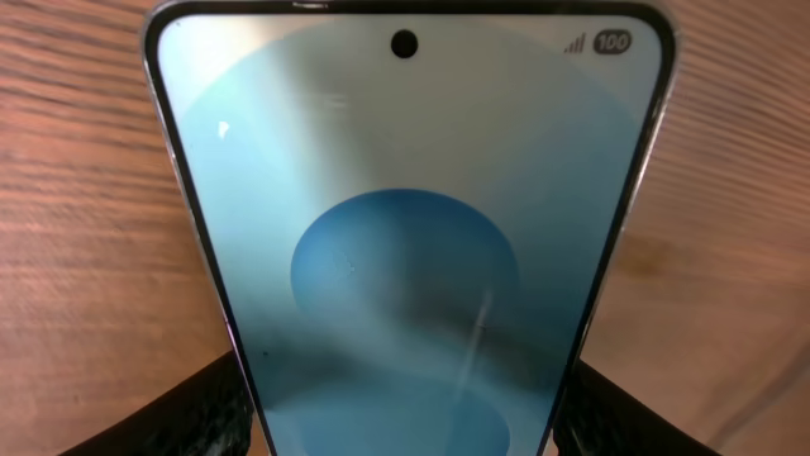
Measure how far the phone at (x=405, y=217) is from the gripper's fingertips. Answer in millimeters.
46 mm

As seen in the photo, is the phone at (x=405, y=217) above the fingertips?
yes

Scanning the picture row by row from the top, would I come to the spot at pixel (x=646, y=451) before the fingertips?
no

